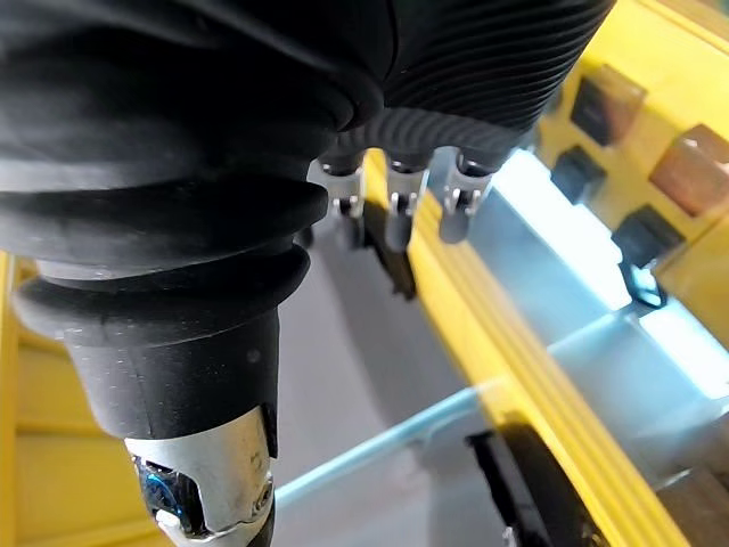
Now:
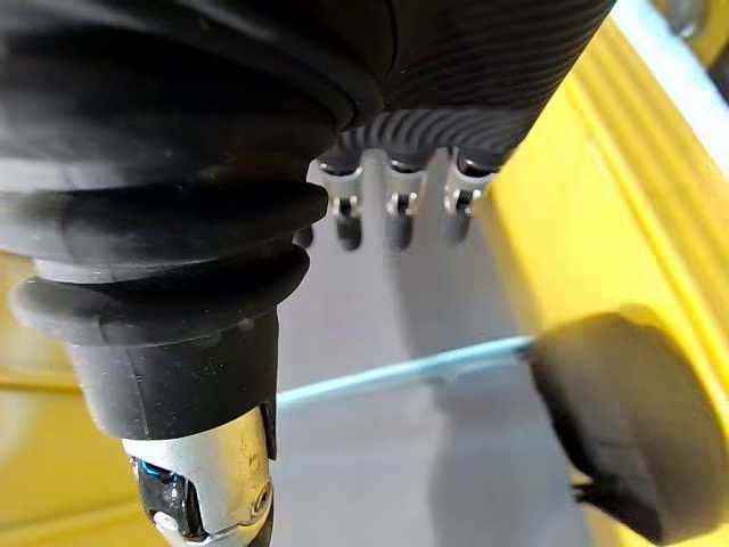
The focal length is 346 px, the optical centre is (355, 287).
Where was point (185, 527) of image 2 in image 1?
on the gripper
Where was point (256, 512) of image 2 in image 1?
on the gripper
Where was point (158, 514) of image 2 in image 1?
on the gripper
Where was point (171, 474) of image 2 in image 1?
on the gripper
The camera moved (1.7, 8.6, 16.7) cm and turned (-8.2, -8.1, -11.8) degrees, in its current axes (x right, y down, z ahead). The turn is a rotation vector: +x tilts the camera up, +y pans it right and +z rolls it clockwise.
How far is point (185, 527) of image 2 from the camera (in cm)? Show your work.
Same point in image 1: it moves with the camera, so can't triangulate
Depth ≈ 9.0 cm
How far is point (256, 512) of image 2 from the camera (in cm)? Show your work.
Same point in image 1: it moves with the camera, so can't triangulate
Depth ≈ 10.1 cm
